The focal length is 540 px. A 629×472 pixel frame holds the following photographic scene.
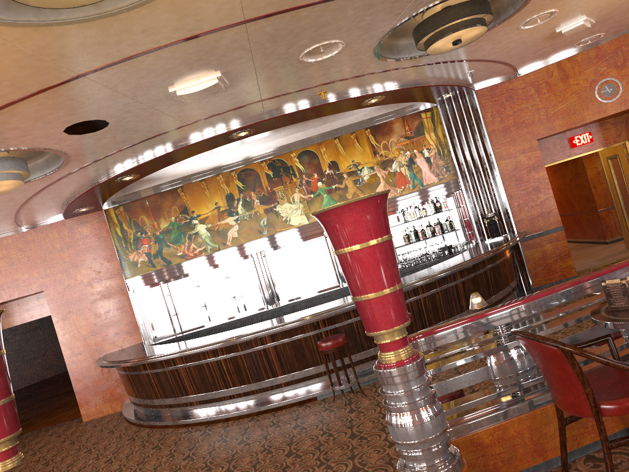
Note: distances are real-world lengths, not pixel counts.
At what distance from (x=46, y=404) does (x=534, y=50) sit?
13.2 m

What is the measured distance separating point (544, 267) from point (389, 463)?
6031 mm

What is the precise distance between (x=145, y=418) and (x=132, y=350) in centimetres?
125

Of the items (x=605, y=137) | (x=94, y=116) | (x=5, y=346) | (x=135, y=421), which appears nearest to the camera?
(x=94, y=116)

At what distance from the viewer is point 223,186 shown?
9811mm

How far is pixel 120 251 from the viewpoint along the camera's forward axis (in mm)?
9925

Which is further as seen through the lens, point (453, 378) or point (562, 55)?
point (562, 55)

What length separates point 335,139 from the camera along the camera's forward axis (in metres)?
9.69

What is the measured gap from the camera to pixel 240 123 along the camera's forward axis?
22.7ft

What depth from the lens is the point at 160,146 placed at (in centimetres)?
690

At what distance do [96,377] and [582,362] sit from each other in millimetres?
8767

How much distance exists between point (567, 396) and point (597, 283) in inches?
32.2

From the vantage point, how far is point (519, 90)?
9.23m

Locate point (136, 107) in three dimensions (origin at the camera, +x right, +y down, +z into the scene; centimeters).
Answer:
(-169, -130, 518)

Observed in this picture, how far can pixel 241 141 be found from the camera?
8.92 m

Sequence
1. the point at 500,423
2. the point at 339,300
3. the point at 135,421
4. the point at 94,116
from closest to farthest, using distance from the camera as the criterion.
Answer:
1. the point at 500,423
2. the point at 94,116
3. the point at 339,300
4. the point at 135,421

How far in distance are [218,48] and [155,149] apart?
2854 mm

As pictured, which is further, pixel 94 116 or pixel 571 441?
pixel 94 116

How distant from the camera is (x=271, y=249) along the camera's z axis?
9976 mm

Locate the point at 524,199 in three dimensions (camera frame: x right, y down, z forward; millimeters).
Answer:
(3567, -750, 9262)

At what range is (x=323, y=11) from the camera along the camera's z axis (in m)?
4.28

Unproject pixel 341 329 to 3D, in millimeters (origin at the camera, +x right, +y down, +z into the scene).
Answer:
(344, 1075, 6846)

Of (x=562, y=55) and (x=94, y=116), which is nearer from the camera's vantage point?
(x=94, y=116)
